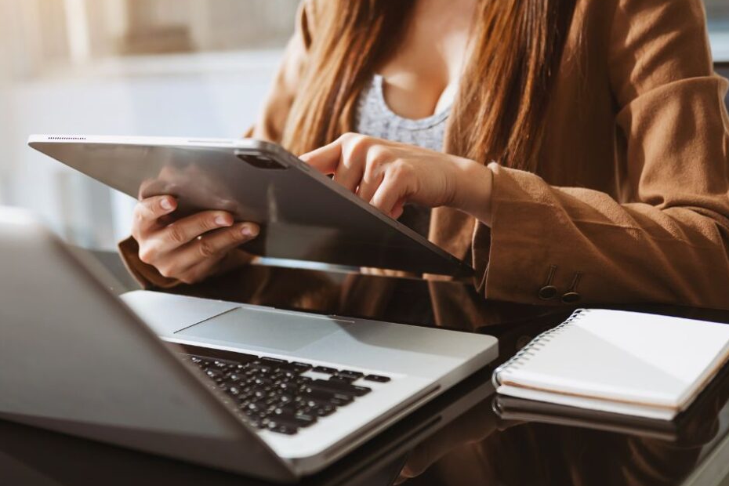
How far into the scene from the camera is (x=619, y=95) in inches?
41.1

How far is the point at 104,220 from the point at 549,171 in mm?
2208

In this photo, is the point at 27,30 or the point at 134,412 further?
the point at 27,30

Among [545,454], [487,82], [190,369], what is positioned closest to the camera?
[190,369]

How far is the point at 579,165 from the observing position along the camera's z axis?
3.59 feet

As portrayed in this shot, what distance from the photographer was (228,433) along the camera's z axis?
0.42 metres

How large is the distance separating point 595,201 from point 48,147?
48 centimetres

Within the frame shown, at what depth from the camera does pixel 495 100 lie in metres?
1.05

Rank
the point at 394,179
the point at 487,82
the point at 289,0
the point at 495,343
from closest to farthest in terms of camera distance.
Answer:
the point at 495,343
the point at 394,179
the point at 487,82
the point at 289,0

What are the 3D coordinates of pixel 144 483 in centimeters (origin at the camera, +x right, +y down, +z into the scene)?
(-11, 12, 46)

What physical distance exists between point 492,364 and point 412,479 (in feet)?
0.62

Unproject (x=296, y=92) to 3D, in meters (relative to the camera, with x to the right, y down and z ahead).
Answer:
(-0.10, -0.22, 1.31)

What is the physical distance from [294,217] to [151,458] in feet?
0.96

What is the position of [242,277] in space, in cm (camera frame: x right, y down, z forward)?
(-13, 4, 95)

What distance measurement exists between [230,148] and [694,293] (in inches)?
18.9

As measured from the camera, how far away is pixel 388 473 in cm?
47

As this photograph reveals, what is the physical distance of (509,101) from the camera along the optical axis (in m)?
1.06

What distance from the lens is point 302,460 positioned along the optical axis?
1.47 ft

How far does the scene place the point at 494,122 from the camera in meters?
1.04

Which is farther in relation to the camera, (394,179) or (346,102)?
(346,102)

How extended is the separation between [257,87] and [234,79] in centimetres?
9

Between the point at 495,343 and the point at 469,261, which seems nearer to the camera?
the point at 495,343

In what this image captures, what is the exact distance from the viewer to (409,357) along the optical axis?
1.98ft
